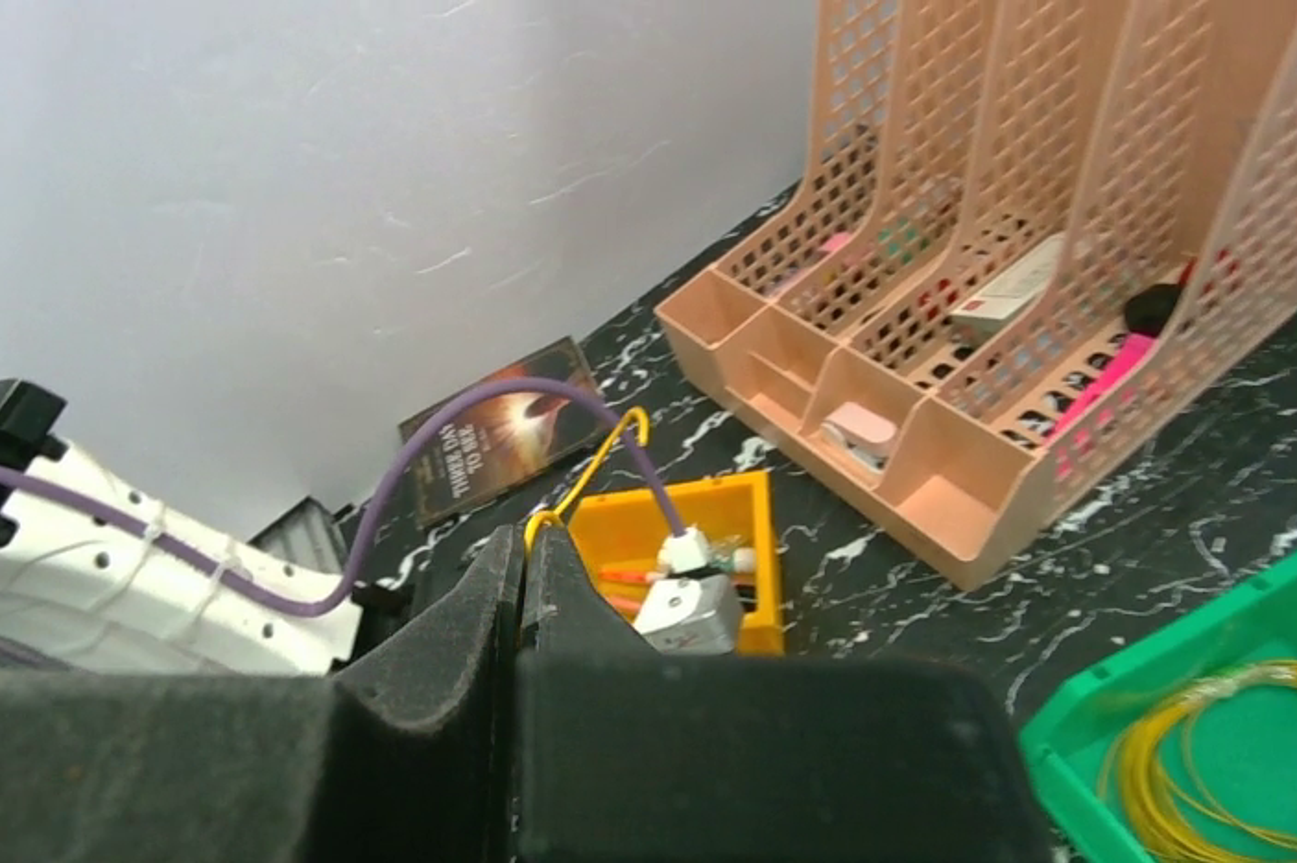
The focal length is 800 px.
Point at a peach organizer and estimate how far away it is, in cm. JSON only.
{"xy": [1124, 124], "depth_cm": 47.7}
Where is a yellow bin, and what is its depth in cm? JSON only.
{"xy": [722, 506], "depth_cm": 57.8}
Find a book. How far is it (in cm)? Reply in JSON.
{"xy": [517, 432], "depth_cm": 78.8}
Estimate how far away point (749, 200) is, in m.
0.903
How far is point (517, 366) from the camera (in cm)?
83.8
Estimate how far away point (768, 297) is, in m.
0.714
